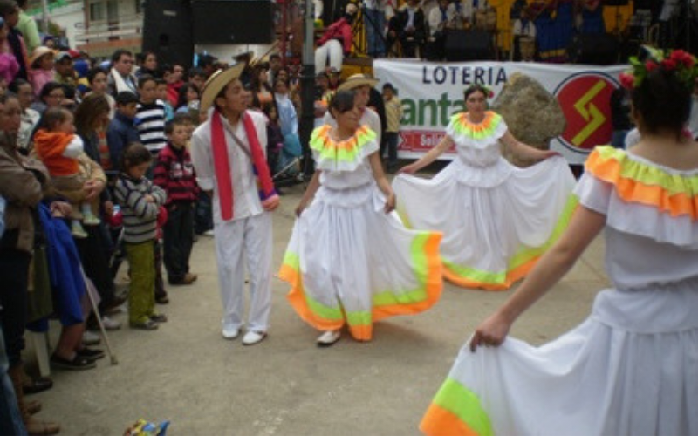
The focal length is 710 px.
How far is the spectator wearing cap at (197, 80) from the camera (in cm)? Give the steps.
Opposite edges: (202, 69), (196, 88)
Real size ~ 29.4 cm
Size in pixels = sqrt((202 - 196)**2 + (88 - 69)**2) = 20 px
Distance from the camera = focal length * real size / size in pixels = 710 * 29.4 / 20 = 1043.7 cm
